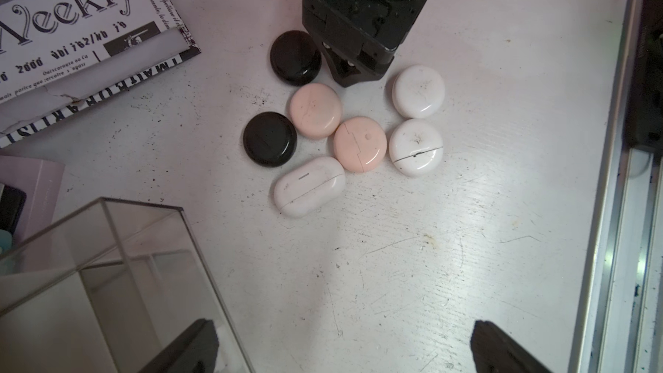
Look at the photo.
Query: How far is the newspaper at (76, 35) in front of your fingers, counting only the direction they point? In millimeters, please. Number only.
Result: 171
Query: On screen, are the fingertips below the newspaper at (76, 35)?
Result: yes
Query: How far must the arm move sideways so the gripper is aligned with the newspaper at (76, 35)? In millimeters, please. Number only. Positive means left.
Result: 226
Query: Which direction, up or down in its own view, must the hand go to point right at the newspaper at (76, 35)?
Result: up
